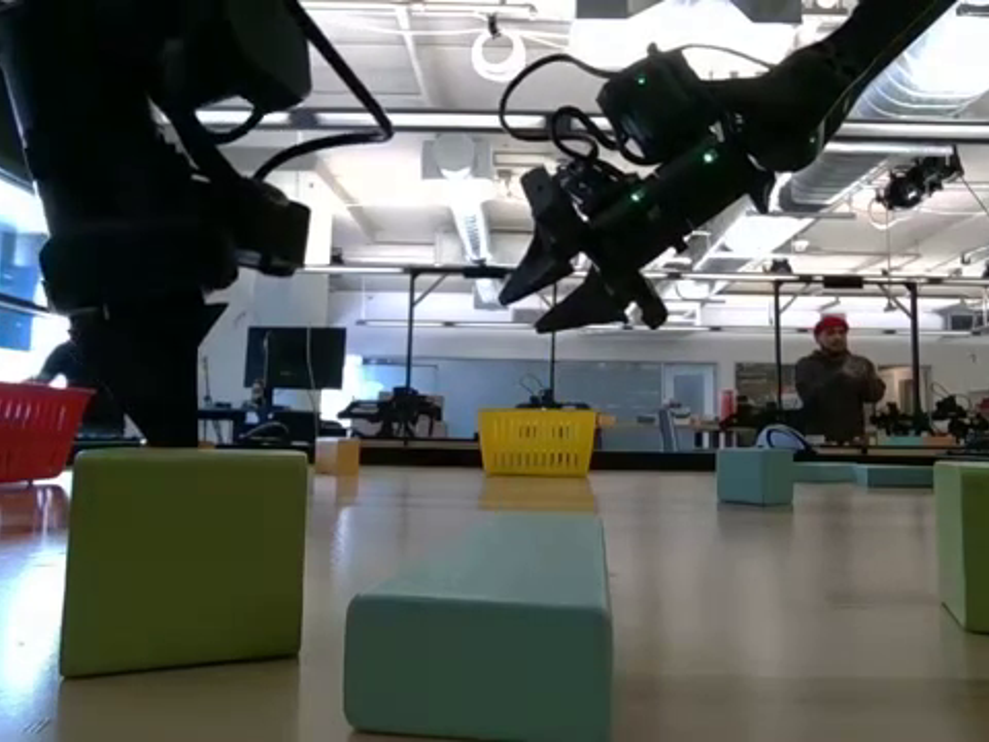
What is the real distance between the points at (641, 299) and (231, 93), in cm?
39.3
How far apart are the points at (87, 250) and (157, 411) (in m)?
0.087
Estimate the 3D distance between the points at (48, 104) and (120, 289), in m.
0.113
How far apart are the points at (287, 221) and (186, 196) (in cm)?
4.5
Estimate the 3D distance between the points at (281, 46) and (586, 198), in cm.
31.3
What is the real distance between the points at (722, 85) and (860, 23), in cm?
10.0
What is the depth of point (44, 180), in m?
0.288
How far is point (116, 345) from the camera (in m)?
0.275
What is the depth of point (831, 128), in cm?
49.6
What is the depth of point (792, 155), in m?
0.491
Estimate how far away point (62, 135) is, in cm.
28.2
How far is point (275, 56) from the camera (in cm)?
27.1
